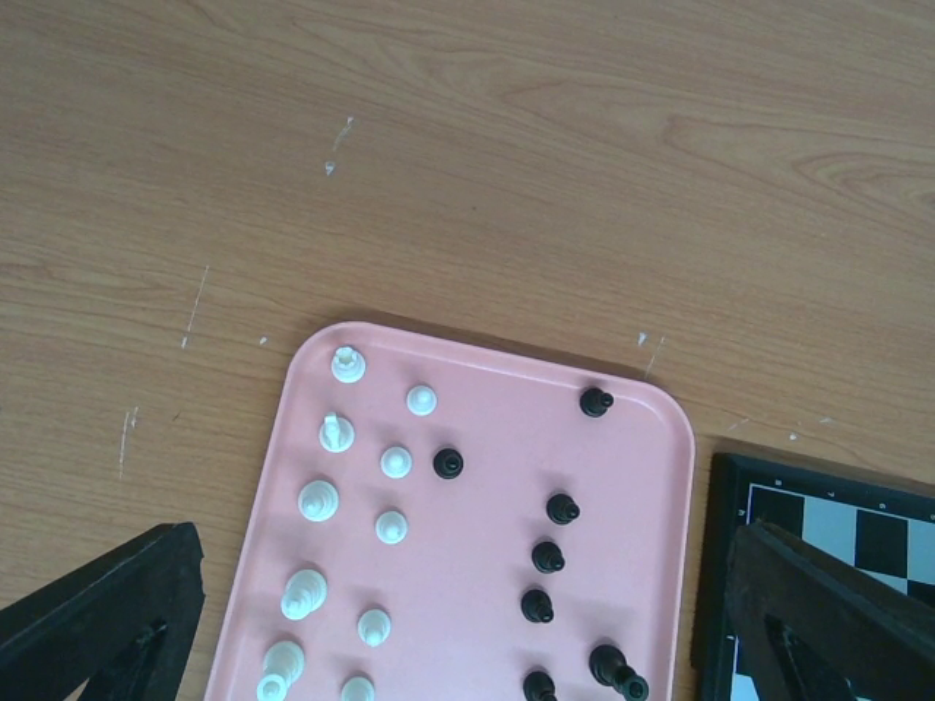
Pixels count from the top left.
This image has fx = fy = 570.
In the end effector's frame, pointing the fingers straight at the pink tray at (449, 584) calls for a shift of 1 centimetre to the left and 16 centimetres down.
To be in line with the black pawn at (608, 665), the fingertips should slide 7 centimetres to the right.
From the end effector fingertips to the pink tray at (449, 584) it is 21 centimetres.
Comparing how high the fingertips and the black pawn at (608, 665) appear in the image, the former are higher.
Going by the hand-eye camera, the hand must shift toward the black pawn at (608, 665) down.
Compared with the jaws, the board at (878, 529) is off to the right.
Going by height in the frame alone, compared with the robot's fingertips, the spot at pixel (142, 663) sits lower.
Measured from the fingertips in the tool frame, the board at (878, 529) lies 23 centimetres to the right, 15 centimetres down and 17 centimetres forward.
